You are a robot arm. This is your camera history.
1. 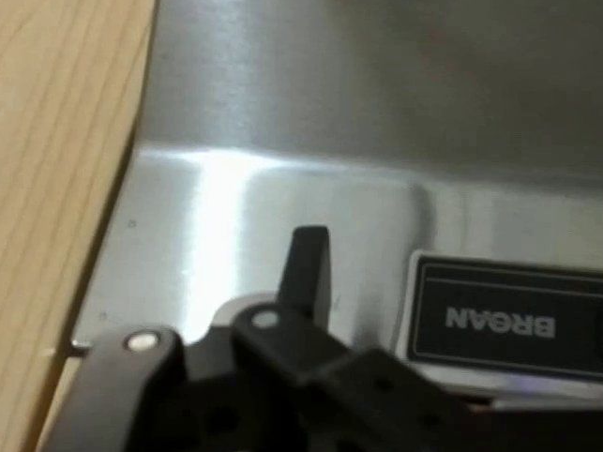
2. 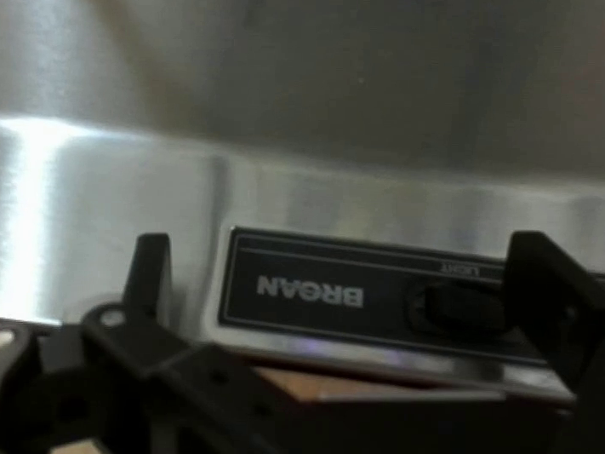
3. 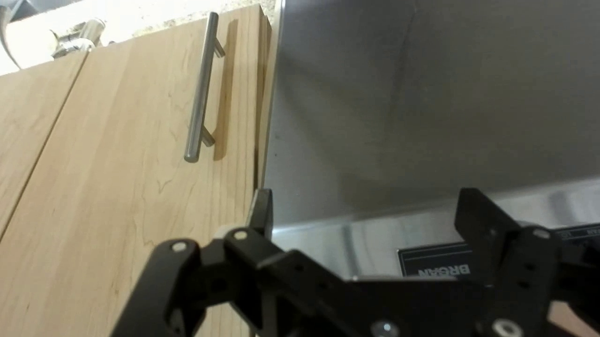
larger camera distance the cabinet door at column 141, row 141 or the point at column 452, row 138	cabinet door at column 141, row 141
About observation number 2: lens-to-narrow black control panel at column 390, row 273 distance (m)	0.184
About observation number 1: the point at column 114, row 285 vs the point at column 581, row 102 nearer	point at column 581, row 102
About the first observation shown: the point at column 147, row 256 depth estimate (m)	0.216
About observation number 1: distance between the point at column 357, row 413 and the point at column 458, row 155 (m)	0.127
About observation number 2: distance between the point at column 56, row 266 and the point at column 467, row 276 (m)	0.118
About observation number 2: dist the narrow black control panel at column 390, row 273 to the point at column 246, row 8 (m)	0.085
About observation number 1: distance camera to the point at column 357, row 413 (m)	0.087
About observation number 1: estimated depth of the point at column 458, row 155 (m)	0.199
